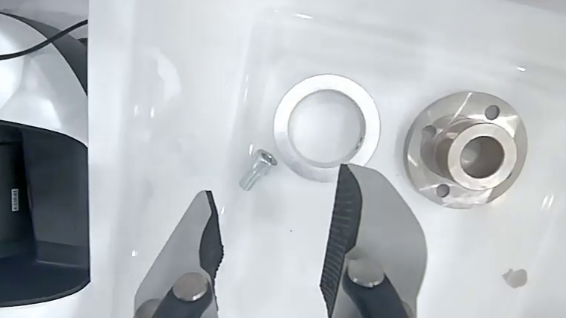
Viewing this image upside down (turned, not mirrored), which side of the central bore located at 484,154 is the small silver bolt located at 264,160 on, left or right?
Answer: right
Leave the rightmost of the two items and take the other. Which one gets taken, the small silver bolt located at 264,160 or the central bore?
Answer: the small silver bolt
